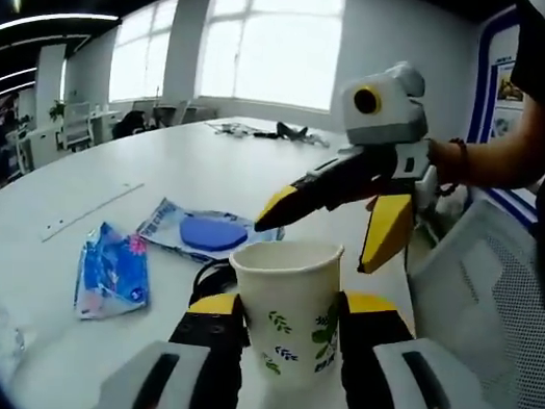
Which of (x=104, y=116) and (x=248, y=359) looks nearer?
(x=248, y=359)

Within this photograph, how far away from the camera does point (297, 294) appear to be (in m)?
0.09

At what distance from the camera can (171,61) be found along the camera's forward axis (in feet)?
7.99

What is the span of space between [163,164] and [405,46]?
2.42 metres

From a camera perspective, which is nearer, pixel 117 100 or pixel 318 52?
pixel 318 52

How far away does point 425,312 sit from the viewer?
0.21 m

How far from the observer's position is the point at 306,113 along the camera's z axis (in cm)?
219.4

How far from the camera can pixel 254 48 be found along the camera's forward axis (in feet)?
6.87

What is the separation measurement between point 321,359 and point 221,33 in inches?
122.23

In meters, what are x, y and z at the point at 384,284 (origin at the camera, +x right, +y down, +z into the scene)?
(0.157, 0.115, 0.269)

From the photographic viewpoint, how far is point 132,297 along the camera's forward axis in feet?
0.63

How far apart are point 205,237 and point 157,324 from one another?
0.481ft

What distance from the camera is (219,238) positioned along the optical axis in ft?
1.01

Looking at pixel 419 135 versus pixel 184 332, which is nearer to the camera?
pixel 184 332

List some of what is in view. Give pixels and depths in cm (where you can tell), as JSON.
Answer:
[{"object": "blue pack", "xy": [113, 270], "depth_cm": 21.2}, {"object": "cup", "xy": [288, 308], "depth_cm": 8.8}, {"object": "worktop", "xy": [179, 168], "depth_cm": 57.9}, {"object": "clear pouch", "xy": [202, 232]}, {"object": "black cable", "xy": [215, 275]}]

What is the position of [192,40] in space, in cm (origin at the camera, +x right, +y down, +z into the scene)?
(-110.3, -218.1, 220.3)

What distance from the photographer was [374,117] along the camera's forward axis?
0.17 meters

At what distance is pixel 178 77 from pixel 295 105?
1.74 m
